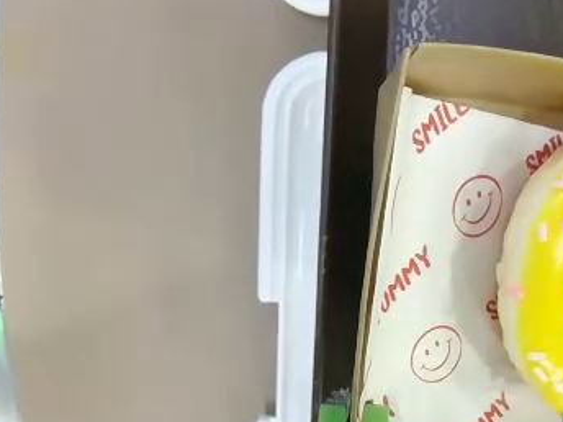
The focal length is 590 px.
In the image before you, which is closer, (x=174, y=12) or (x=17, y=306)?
(x=174, y=12)

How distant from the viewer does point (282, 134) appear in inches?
16.30

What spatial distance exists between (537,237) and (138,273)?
38.3 centimetres

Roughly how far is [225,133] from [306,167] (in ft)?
0.228

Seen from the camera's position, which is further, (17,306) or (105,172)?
(17,306)

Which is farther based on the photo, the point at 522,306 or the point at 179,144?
the point at 179,144

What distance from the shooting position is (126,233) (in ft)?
1.560

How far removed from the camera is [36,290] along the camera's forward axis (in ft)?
1.651

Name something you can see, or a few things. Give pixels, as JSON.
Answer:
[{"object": "cardboard donut box", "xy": [452, 300]}]

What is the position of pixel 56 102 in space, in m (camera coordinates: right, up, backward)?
(-0.188, 0.095, -0.471)

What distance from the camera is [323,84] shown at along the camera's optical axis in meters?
0.406

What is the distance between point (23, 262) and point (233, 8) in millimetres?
285

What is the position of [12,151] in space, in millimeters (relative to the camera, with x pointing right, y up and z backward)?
(-237, 58, -487)

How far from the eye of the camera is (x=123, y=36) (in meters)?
0.450

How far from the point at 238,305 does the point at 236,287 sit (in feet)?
0.049

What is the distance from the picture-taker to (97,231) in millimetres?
481

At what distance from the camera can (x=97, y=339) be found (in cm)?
49.8

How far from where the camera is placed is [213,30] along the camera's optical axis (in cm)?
43.5
